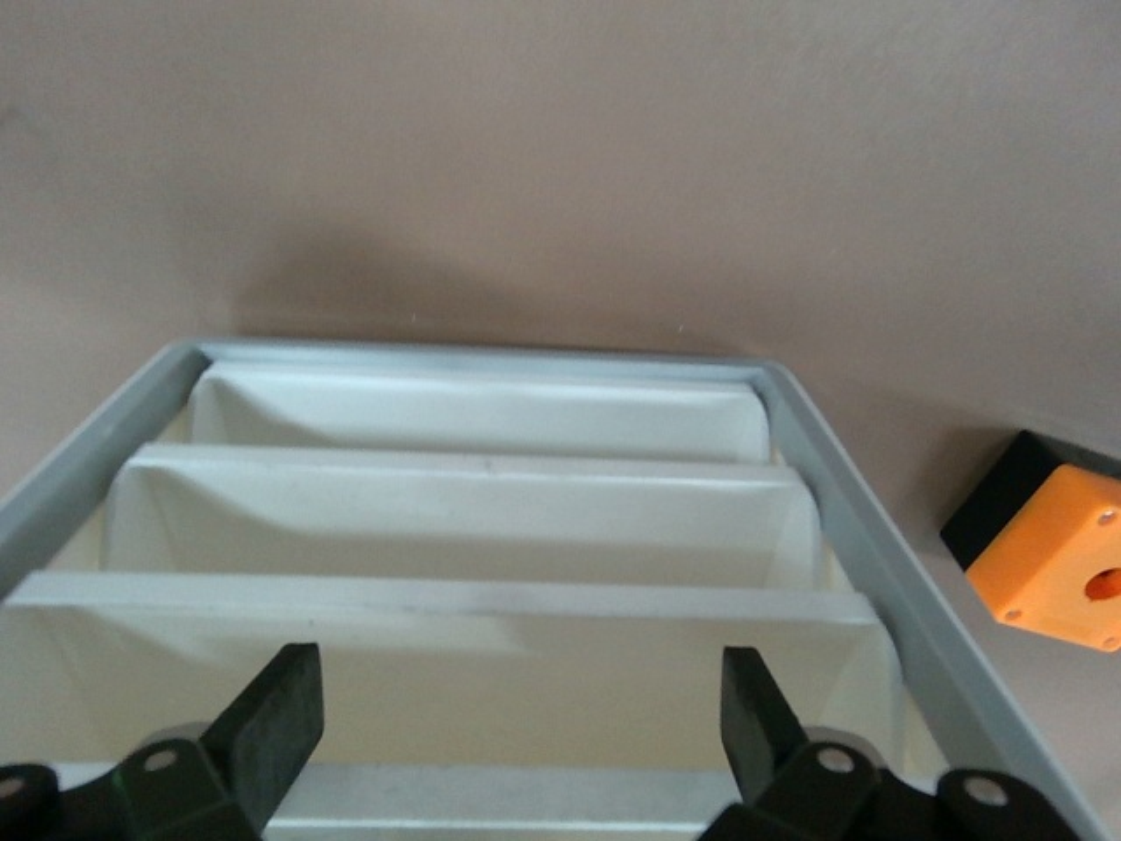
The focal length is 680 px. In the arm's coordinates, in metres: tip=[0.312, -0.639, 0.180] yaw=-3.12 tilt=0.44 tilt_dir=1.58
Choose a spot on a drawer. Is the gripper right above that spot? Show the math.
Drawer: pixel (526, 801)
Where the gripper would land: (529, 587)
Offset right in the picture ≈ 0.001 m
Offset up in the picture ≈ -0.015 m
Picture right, in the arm's axes = (cos(yaw), sin(yaw)) = (cos(-3.12), sin(-3.12)) = (-1.000, -0.022)
Picture up, in the arm's axes = (-sin(yaw), cos(yaw)) = (0.022, -1.000)
Move = offset right × picture right + offset up × picture up = 0.001 × (-1.000, -0.022) + (-0.015) × (0.022, -1.000) = (-0.001, 0.015) m
Goal = tip + move = (0.312, -0.639) + (-0.001, 0.015) = (0.311, -0.624) m
Distance to move = √((-0.001)² + 0.015²) = 0.015 m
Lined up (within 0.02 m)? 0.015 < 0.02, so yes
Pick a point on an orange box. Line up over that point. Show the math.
Orange box: pixel (1053, 552)
Where the gripper would land: (529, 587)
Offset right in the picture ≈ 0.232 m
Offset up in the picture ≈ -0.071 m (as if seen from straight overhead; perspective puts the point's pixel above the landing spot)
Picture right, in the arm's axes = (cos(yaw), sin(yaw)) = (cos(-3.12), sin(-3.12)) = (-1.000, -0.022)
Picture up, in the arm's axes = (-sin(yaw), cos(yaw)) = (0.022, -1.000)
Move = offset right × picture right + offset up × picture up = 0.232 × (-1.000, -0.022) + (-0.071) × (0.022, -1.000) = (-0.234, 0.066) m
Goal = tip + move = (0.312, -0.639) + (-0.234, 0.066) = (0.078, -0.573) m
Distance to move = √((-0.234)² + 0.066²) = 0.243 m
Already lined up (within 0.02 m)? 0.243 ≥ 0.02, so no
